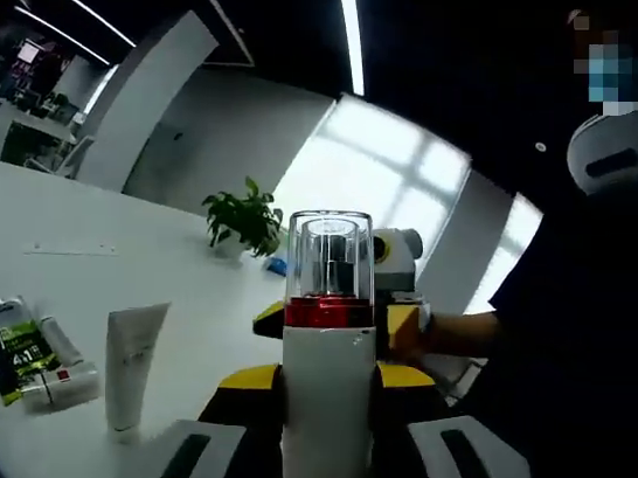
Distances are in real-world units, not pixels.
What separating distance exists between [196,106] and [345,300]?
3.881 metres

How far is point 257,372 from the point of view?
3.58 inches

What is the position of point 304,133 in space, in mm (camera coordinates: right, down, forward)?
(-167, -1233, 2714)

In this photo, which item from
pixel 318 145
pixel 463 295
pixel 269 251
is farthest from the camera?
pixel 318 145

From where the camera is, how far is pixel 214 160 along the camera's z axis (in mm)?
2797

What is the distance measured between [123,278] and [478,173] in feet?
10.286

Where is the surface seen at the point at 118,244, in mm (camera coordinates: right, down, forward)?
(-560, 7, 525)

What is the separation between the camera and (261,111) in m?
2.801

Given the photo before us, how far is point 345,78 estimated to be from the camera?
2658mm

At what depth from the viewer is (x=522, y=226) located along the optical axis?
7.325 feet

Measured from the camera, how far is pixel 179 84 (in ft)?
7.384

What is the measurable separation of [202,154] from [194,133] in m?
0.415

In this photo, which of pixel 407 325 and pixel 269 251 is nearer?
pixel 407 325

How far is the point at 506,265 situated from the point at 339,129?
2.523m

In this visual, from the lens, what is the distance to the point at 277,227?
115.7 cm

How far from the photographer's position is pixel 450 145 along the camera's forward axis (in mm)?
2486

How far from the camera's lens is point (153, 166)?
9.511 feet

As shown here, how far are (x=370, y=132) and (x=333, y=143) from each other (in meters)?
0.456

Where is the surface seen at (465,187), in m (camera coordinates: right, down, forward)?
(1.645, -0.596, 2.391)

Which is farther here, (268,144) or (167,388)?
(268,144)

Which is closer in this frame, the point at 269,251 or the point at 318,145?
the point at 269,251

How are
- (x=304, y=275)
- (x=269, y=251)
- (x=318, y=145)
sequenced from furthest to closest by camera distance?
(x=318, y=145), (x=269, y=251), (x=304, y=275)

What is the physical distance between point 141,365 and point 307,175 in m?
2.676
